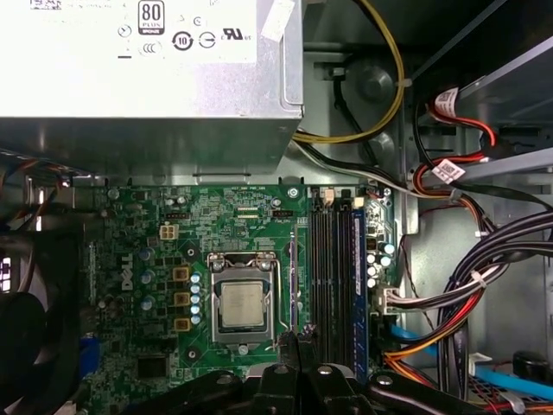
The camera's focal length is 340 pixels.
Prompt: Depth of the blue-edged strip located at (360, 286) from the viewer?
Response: Its depth is about 9.3 inches.

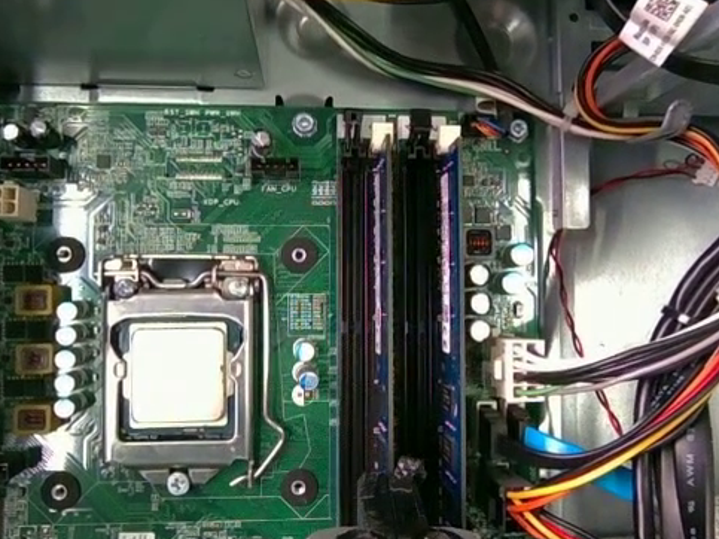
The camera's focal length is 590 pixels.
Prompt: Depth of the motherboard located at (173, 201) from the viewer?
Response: Its depth is about 7.6 inches.

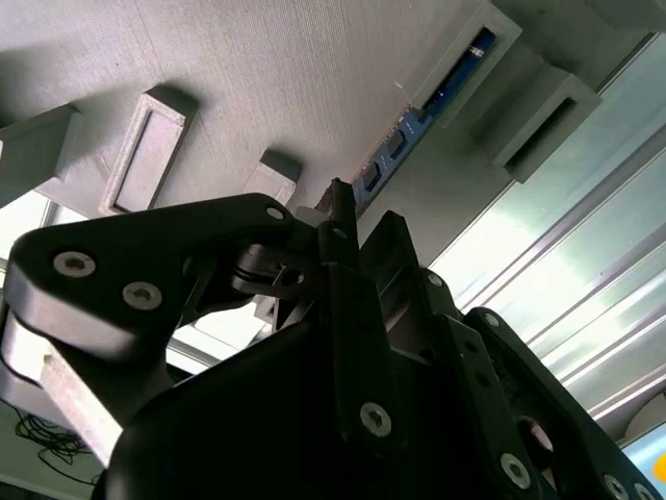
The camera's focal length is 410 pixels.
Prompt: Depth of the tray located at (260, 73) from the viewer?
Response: Its depth is about 6.0 inches.

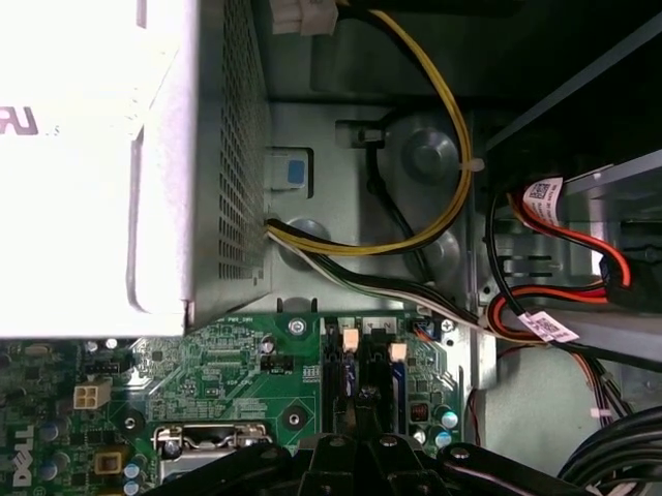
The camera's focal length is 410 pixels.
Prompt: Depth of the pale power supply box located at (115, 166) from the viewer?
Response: Its depth is about 2.2 inches.

